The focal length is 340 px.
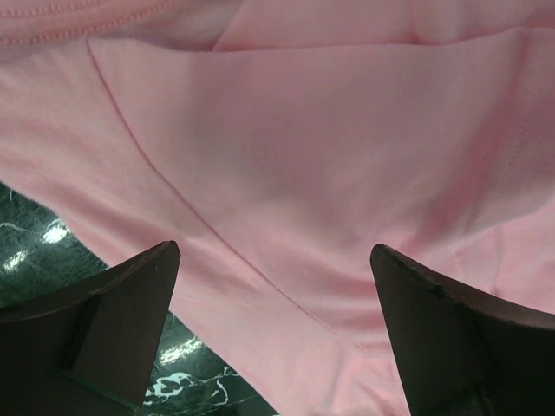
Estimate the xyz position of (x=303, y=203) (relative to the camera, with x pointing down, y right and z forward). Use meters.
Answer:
(-0.004, 0.012, 0.155)

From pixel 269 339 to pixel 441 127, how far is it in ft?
0.520

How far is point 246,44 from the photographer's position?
4.73 inches

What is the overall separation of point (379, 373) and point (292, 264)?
12.9cm

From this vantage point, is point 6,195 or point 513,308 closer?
point 513,308

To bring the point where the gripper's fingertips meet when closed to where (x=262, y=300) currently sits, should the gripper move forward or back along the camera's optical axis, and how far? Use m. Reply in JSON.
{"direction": "forward", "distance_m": 0.046}

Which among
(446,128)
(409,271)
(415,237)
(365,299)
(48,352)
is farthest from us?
(365,299)

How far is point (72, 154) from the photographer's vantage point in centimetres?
13.8

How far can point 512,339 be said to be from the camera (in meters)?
0.064

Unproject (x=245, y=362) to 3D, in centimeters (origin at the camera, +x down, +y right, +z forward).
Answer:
(10.5, -2.3, 23.3)

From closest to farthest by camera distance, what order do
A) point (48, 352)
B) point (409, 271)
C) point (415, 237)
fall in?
point (48, 352)
point (409, 271)
point (415, 237)

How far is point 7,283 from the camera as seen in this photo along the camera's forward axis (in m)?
0.189

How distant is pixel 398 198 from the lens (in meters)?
0.158

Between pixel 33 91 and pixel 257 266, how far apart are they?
123 millimetres

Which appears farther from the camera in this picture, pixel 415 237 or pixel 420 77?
pixel 415 237

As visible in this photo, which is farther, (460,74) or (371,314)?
(371,314)

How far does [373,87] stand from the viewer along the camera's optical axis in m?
0.128

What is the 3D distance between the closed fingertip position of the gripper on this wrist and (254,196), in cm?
2.8

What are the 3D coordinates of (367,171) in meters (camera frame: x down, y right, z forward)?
(-0.018, 0.039, 0.149)

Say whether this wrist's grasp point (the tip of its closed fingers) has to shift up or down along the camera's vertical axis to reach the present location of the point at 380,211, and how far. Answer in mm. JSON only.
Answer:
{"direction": "up", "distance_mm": 19}

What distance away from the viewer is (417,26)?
11.8cm

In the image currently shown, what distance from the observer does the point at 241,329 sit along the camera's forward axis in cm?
21.1

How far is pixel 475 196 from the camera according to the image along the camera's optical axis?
6.22 inches

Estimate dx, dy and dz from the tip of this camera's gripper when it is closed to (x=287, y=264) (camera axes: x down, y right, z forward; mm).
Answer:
(9, 6, 30)

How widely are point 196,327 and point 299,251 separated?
8.9 cm

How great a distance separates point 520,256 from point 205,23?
7.51 inches

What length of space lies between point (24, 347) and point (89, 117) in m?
0.098
